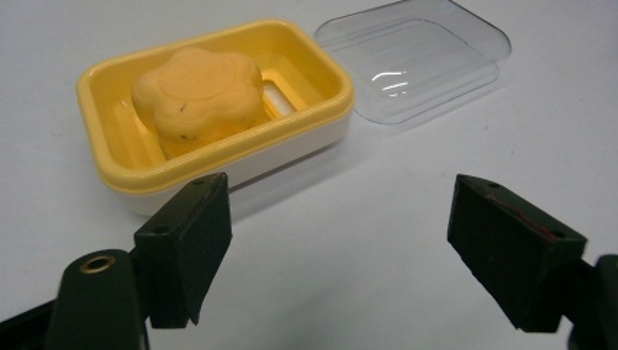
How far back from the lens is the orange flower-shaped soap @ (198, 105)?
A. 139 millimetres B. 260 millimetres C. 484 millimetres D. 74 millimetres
A.
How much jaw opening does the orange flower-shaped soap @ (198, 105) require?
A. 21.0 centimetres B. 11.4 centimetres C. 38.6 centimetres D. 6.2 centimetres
D.
